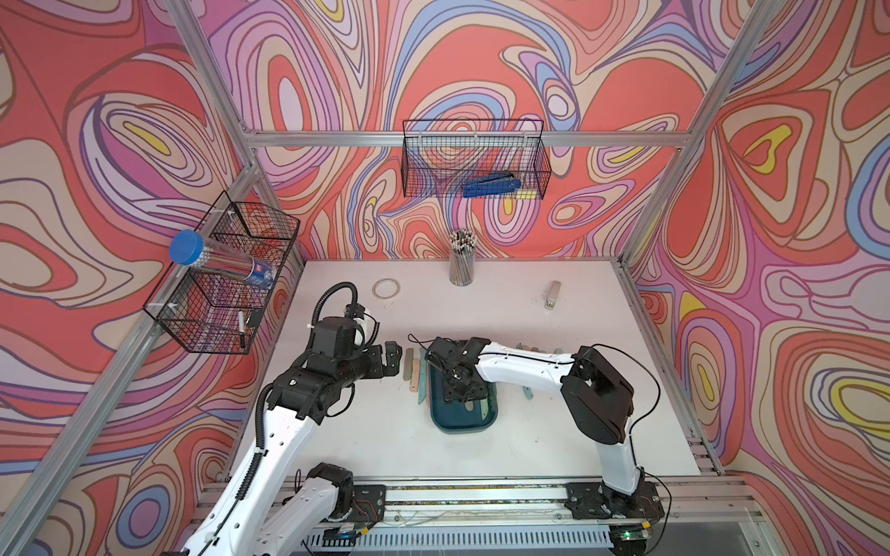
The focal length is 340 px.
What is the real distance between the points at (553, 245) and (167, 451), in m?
1.20
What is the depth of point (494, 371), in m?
0.61
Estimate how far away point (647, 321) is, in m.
1.11
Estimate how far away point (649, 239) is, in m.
1.14
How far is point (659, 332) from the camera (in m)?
1.08
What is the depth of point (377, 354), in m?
0.65
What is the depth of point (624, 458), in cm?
56.9
